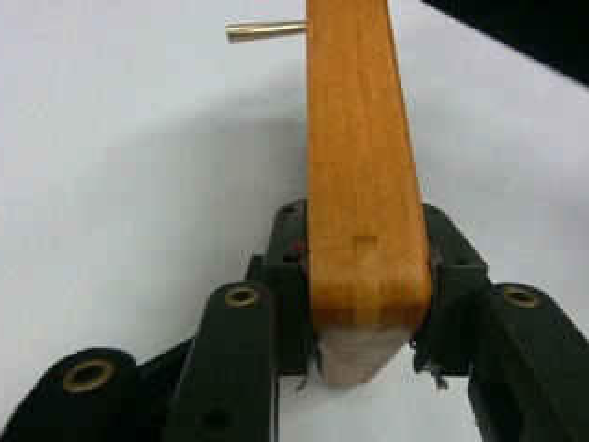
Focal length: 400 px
The picture puts the point at <398, 363> at a depth of 6.9 inches.
A straight line from the point at <15, 46> to the point at <173, 314> would be 8.9 inches long.
Looking at the point at <173, 314> and the point at <15, 46>, the camera sits closer to the point at <173, 314>.
The distance from the camera to the point at <177, 126> is 9.8 inches.
Measured from the camera, the point at <529, 150> is 11.0 inches away.
Between the point at <398, 363> and the point at <247, 122>, the distance is 6.7 inches.
